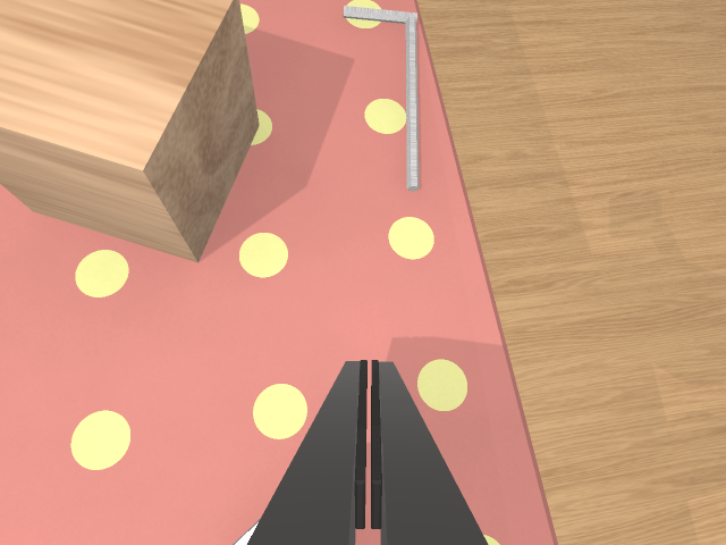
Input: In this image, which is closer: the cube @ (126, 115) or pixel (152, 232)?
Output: the cube @ (126, 115)
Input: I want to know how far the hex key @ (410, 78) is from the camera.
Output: 0.159 m
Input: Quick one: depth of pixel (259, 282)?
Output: 0.135 m
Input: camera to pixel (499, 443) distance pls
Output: 0.126 m
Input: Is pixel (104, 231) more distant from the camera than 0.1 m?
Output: yes
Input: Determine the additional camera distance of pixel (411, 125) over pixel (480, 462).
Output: 0.028 m
